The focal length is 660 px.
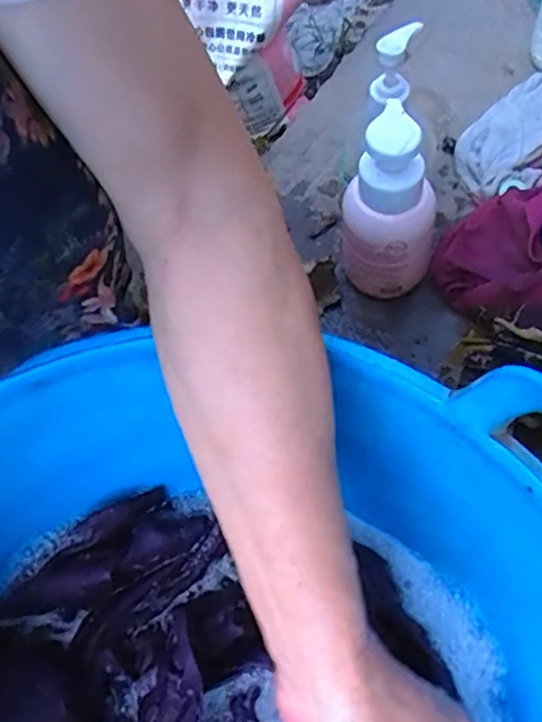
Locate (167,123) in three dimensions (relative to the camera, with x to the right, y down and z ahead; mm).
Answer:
(-33, -76, 209)

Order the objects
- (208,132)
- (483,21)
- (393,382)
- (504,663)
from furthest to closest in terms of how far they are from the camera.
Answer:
(483,21), (504,663), (393,382), (208,132)

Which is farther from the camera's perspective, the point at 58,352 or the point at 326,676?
the point at 58,352

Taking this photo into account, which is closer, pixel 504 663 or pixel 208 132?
pixel 208 132

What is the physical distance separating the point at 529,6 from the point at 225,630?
2.206 feet

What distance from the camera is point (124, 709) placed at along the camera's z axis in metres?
0.365

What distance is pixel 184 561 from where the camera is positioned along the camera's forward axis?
399 millimetres

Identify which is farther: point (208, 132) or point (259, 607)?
point (259, 607)

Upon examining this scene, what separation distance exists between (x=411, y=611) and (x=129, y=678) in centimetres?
15.6

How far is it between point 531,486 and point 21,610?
290 millimetres

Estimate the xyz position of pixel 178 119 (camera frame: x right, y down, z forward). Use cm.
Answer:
(-3.0, -7.8, 21.1)

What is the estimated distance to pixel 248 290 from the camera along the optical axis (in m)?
0.256

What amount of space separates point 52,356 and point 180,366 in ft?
0.280

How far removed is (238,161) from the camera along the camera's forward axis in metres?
0.248

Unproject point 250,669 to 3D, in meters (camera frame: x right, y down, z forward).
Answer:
(-0.010, 0.163, 0.361)

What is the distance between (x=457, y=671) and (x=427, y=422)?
142 mm

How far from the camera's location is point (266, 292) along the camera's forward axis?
0.846 feet

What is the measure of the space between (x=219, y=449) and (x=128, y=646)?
0.572 feet

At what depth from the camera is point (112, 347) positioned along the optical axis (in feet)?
1.077

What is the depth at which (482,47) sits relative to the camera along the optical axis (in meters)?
0.683

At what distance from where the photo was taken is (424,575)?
37.0 centimetres

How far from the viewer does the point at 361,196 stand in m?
0.451

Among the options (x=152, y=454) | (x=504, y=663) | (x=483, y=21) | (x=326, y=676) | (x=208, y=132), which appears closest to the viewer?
(x=208, y=132)
